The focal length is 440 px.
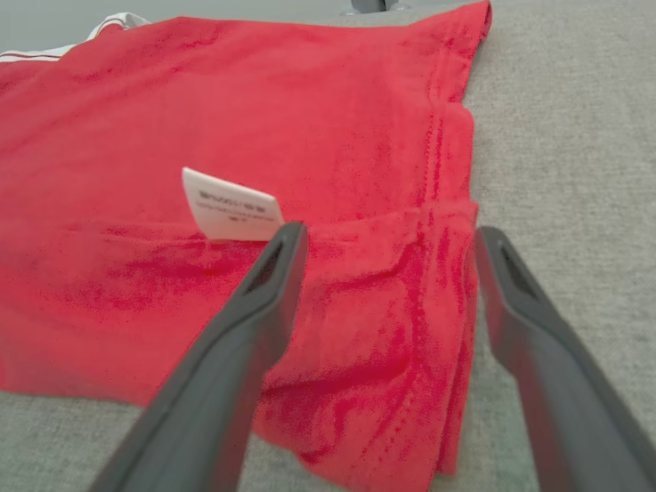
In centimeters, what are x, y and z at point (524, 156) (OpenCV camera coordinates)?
(7.5, -3.5, 15.7)

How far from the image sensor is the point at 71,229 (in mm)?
179

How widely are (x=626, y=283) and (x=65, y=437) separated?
0.561 ft

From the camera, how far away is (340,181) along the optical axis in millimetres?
169

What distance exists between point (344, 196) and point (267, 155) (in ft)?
0.156

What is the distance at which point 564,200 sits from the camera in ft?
0.459

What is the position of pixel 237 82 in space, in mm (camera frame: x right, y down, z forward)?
(-49, -89, 240)

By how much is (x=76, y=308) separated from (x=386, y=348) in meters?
0.113

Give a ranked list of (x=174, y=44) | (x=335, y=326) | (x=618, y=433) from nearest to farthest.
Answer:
(x=618, y=433) → (x=335, y=326) → (x=174, y=44)

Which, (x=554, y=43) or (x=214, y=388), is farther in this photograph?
(x=554, y=43)

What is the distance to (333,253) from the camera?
0.466 ft

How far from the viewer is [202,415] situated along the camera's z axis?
6.8 centimetres

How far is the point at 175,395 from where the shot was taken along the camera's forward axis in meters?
0.071

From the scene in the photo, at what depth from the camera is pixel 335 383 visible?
12.2cm

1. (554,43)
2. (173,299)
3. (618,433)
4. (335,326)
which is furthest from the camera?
(554,43)

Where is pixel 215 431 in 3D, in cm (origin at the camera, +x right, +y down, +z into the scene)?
(-1.6, 2.6, 6.7)

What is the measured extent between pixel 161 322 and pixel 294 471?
0.216 ft

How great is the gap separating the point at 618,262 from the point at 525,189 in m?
0.040

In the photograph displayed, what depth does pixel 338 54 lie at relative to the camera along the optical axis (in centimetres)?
22.8

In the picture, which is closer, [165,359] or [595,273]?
[595,273]

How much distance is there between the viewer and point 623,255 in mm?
122

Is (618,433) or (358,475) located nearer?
(618,433)

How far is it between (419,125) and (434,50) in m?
0.062
